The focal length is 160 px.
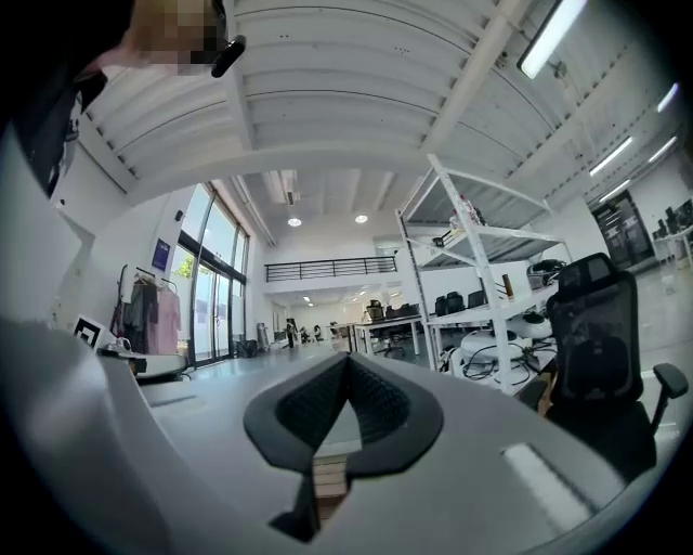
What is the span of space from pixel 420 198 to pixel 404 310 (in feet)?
12.750

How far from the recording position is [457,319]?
78.8 centimetres

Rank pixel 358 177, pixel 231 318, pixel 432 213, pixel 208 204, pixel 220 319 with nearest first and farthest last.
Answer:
1. pixel 432 213
2. pixel 208 204
3. pixel 220 319
4. pixel 231 318
5. pixel 358 177

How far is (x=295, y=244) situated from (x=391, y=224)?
15.499 feet

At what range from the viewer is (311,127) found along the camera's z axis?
1260mm

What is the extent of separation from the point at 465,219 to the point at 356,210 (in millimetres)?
7567

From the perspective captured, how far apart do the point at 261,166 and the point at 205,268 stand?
132.45 inches

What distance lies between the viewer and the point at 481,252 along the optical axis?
628mm

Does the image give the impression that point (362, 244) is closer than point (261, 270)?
No

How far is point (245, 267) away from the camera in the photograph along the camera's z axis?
5.417 metres

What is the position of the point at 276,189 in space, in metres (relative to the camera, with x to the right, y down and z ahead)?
(-2.430, -2.709, 4.716)

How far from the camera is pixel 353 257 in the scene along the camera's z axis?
727.4cm

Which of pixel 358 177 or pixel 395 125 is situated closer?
pixel 395 125

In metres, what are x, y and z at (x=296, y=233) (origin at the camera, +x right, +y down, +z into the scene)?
(-2.524, -1.775, 7.154)

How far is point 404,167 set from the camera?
1.615 m

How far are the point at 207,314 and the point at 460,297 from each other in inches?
252.24

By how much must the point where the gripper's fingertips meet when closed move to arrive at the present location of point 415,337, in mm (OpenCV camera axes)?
(1183, 1149, 2671)

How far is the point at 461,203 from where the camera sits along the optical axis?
713 millimetres

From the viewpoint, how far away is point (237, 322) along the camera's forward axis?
4.448 m

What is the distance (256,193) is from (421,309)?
19.533 ft

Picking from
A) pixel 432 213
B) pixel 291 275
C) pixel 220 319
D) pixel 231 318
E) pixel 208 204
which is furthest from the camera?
pixel 291 275

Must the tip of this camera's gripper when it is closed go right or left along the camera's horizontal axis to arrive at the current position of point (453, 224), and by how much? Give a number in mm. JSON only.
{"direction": "right", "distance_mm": 601}

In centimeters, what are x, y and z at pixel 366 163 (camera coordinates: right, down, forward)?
(16.0, -115.0, 153.1)

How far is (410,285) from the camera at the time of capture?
6319 millimetres

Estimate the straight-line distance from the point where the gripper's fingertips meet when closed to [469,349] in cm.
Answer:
114.5

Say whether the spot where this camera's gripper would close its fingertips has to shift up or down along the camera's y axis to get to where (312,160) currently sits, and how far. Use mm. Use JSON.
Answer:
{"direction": "up", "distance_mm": 1162}

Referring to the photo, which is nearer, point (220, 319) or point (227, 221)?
point (220, 319)
